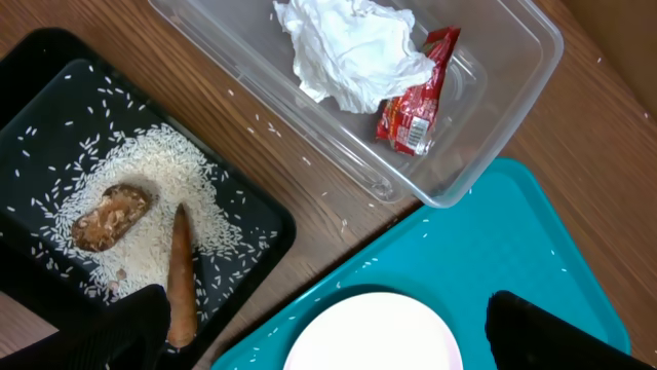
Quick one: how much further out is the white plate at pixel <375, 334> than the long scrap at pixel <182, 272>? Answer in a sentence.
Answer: Depth difference is 4.5 cm.
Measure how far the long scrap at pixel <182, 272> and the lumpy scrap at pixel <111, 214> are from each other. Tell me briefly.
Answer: ~7.7 cm
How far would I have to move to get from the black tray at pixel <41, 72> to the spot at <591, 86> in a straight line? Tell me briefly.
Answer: Around 58.5 cm.
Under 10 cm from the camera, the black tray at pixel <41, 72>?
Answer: No.
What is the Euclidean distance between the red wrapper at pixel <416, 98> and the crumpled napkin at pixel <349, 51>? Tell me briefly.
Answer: Somewhere around 8.2 cm.
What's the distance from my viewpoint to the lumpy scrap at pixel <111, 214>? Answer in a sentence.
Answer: The depth is 27.9 cm.
